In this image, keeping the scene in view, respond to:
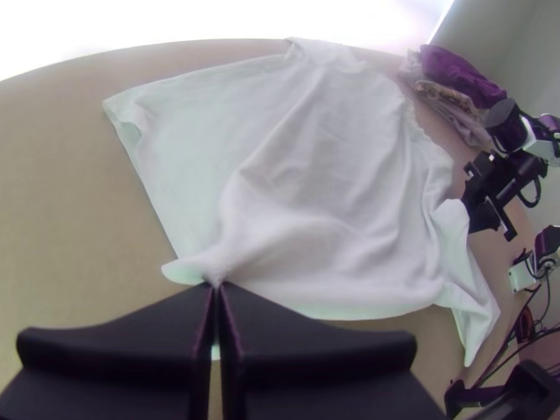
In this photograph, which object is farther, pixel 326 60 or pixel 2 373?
pixel 326 60

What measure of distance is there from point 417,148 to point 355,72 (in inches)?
8.07

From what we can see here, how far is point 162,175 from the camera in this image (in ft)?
1.046

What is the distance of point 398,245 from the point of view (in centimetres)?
36.2

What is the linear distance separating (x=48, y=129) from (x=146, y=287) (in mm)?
274

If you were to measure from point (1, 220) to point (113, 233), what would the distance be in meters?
0.156

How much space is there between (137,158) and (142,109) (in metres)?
0.092

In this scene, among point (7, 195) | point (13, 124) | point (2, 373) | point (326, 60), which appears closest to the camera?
point (2, 373)

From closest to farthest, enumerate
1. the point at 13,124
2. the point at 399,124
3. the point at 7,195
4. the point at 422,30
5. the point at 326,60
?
the point at 7,195 → the point at 13,124 → the point at 399,124 → the point at 326,60 → the point at 422,30

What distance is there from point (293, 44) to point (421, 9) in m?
0.734

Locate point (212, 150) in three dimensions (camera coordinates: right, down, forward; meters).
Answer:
(-0.085, -0.077, 0.358)

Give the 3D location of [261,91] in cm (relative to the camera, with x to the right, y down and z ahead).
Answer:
(-2.3, -19.3, 44.7)

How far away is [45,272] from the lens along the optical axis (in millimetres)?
221

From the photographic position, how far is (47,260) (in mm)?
227

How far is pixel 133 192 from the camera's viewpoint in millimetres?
297

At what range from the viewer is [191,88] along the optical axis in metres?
0.407

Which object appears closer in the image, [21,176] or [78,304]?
[78,304]

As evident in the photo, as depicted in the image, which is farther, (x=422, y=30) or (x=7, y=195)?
(x=422, y=30)

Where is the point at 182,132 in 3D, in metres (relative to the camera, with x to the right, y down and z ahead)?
(-0.127, -0.105, 0.359)

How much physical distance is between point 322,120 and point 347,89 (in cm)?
13.5

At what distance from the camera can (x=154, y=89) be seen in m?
0.385

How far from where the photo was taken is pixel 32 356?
30 mm

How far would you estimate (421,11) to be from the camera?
83.8cm
